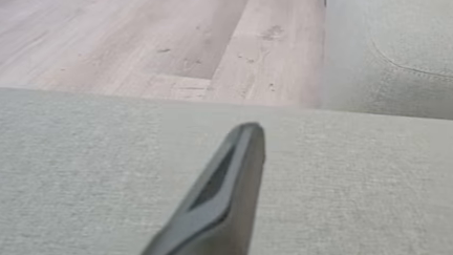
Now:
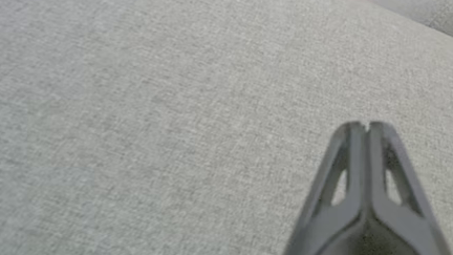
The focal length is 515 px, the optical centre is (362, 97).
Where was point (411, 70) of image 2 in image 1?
[342, 190]
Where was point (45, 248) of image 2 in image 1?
out of view
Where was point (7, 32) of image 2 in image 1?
out of view
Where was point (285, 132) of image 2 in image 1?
out of view
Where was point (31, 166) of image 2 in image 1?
out of view
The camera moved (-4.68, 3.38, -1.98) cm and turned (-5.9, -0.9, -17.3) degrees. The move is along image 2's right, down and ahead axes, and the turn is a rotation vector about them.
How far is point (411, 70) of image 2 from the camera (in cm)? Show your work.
Match in image 1: (342, 190)
Lens distortion: small
With the camera's turn undone = (342, 190) rotated by (5.9, 0.9, 17.3) degrees = (332, 128)
Shift in x = 332 - 411 = -79 px
Pixels from centre = 332 - 362 = -30 px
Depth = (focal length * move right - pixels from centre * move ahead) / shift = (515 * (-4.68) - (-30) * (-1.98)) / (-79) = (-2410.2 - 59.4) / (-79) = -2469.6 / (-79) = 31.3 cm
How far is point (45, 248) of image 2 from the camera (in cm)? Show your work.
Match in image 1: out of view, so can't triangulate
Depth by eye ~ 14.4 cm
